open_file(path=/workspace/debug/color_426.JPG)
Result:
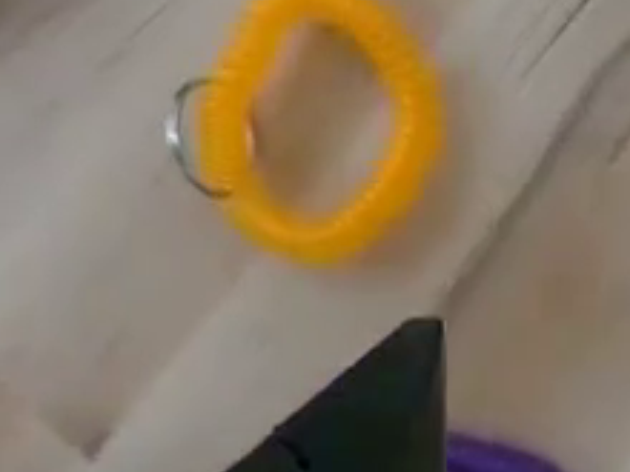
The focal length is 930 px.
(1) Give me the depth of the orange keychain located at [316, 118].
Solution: 19.3 cm
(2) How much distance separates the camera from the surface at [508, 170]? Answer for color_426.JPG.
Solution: 18.8 cm
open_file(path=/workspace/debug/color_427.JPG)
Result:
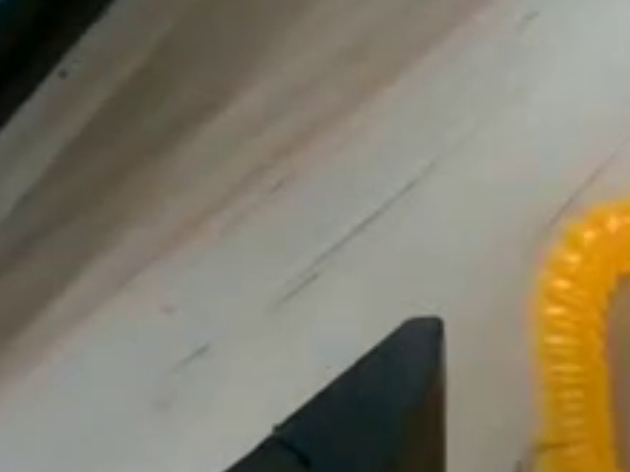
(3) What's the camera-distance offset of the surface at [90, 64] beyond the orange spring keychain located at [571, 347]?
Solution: 2.7 cm
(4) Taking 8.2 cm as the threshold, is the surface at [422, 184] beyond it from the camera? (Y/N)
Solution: Y
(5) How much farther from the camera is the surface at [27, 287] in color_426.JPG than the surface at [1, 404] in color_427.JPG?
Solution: 6.9 cm
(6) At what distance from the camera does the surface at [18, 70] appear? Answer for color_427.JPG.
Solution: 13.5 cm
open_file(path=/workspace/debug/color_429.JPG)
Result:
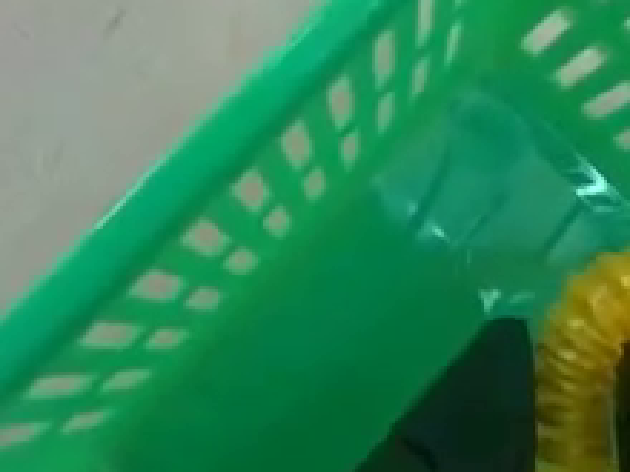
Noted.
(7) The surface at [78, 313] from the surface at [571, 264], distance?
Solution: 8.4 cm
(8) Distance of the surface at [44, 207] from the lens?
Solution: 14.5 cm
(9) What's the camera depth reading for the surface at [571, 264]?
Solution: 14.6 cm
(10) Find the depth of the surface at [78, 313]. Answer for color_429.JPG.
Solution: 9.0 cm
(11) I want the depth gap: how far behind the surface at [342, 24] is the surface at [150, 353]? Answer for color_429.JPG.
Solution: 3.9 cm
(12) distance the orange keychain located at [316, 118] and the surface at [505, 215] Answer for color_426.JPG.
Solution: 4.4 cm
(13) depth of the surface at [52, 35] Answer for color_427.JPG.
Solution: 13.5 cm
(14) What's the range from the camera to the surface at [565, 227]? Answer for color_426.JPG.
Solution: 18.7 cm
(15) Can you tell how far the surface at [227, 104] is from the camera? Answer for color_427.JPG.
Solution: 13.3 cm
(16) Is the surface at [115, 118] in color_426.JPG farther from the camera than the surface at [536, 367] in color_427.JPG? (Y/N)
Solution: Y
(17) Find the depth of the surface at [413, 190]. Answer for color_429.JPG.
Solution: 14.5 cm
